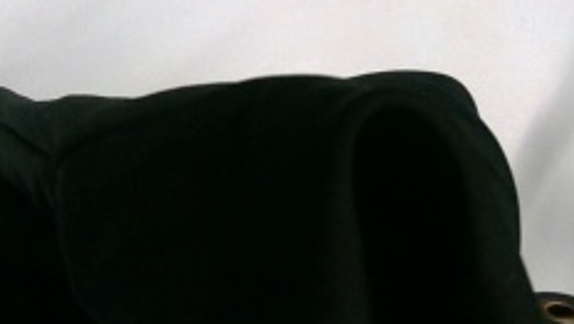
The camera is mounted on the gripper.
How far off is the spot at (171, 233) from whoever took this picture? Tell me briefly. Maybe 8.2 cm.
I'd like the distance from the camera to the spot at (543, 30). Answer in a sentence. The spot at (543, 30) sits about 34.6 cm away.
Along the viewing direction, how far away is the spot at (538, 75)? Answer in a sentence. The spot at (538, 75) sits about 32.8 cm away.
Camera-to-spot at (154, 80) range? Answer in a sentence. It's roughly 25.5 cm from the lens.
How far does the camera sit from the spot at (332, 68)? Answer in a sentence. The spot at (332, 68) sits about 28.6 cm away.
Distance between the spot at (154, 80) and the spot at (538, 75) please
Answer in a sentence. It comes to 23.1 cm.
